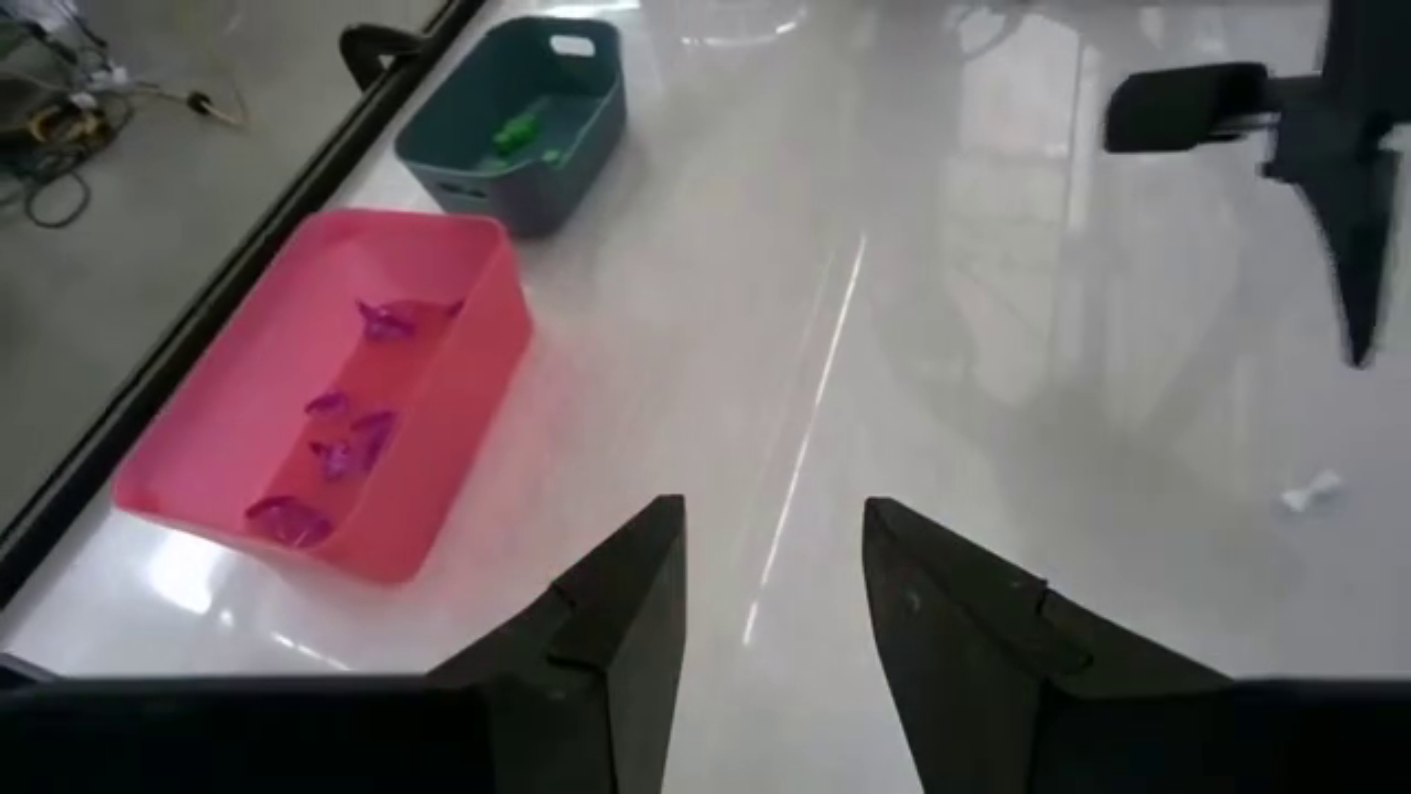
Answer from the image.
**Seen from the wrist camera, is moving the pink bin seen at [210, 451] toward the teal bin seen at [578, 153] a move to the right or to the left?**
Right

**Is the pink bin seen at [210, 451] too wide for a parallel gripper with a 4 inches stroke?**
Yes

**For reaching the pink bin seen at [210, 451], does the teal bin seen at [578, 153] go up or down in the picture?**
Down

